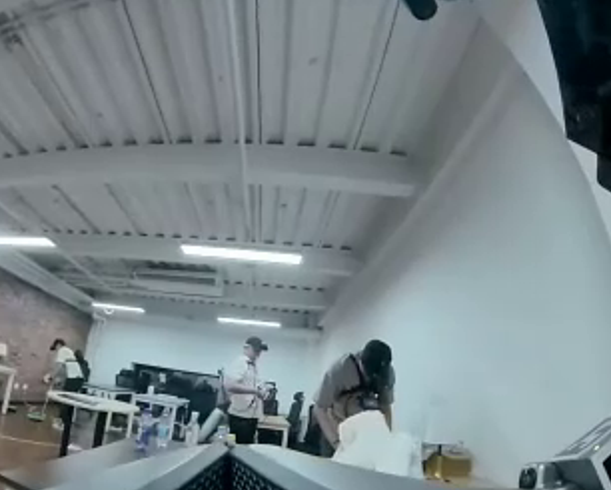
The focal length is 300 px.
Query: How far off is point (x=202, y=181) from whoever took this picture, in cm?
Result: Somewhere near 234.4 cm.
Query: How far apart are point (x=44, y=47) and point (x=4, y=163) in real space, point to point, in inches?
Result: Best guess: 61.8 in.
